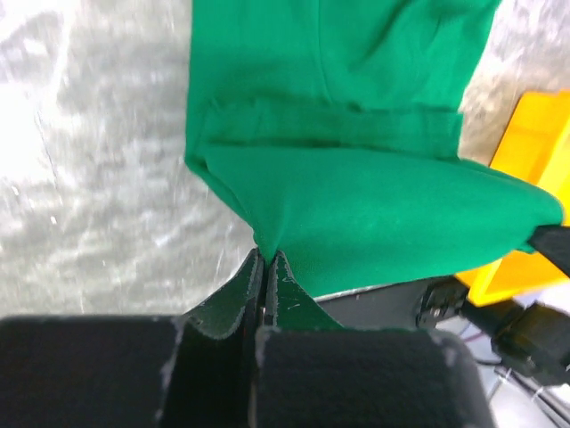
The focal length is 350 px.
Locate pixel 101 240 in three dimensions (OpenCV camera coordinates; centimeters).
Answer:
(-12.4, 1.6, 23.6)

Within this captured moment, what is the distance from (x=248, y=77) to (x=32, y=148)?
0.13 metres

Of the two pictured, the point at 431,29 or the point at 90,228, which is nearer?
the point at 90,228

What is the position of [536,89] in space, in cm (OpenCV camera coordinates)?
(27.4, -13.7, 37.4)

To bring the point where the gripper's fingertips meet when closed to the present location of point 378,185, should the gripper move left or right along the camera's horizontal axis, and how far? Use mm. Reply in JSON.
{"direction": "right", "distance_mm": 59}

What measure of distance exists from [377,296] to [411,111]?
0.718 feet

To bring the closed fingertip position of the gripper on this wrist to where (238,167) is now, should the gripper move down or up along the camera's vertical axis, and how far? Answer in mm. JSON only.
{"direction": "up", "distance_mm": 48}

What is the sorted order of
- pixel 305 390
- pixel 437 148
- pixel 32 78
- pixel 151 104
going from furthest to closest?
pixel 437 148 → pixel 151 104 → pixel 32 78 → pixel 305 390

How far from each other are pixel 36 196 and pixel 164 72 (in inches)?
4.18

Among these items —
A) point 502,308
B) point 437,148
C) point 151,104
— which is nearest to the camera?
point 151,104

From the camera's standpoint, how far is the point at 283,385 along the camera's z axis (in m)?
0.03

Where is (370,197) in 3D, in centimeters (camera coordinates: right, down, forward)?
(4.7, -1.0, 18.8)

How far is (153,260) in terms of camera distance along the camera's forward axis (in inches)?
10.27

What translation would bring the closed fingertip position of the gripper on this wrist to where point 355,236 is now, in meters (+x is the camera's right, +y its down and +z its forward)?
(0.042, -0.007, 0.027)

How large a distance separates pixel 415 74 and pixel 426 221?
143mm

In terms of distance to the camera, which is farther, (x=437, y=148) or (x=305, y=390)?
(x=437, y=148)

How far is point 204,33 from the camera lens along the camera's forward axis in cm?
20.4

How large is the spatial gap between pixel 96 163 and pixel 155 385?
0.21 meters

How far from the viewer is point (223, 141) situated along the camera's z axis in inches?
9.09

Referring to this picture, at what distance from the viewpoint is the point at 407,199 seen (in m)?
0.20

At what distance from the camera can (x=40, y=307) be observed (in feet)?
0.78

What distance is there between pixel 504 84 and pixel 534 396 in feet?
2.11

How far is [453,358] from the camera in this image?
0.03m

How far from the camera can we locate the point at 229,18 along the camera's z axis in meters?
0.21

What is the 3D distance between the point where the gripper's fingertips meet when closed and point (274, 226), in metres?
0.01

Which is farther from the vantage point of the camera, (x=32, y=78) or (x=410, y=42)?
(x=410, y=42)

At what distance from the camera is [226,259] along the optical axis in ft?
0.95
